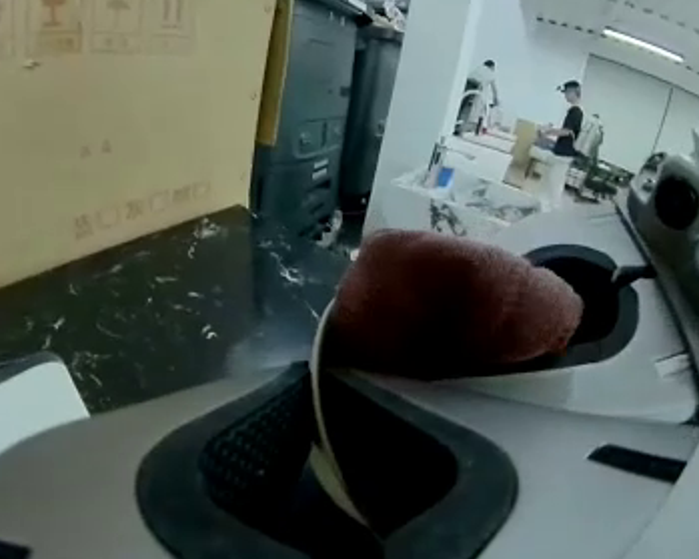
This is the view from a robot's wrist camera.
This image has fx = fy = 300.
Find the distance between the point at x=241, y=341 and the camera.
Approximately 24.1cm.
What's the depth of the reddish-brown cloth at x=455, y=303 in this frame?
Approximately 9.6cm.
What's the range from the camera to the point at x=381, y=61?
Approximately 125.3cm.
